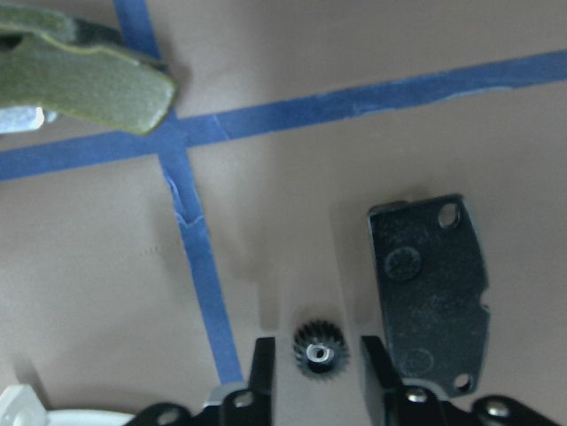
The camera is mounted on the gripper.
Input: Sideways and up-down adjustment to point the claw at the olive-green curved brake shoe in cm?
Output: 7.3 centimetres left / 10.3 centimetres up
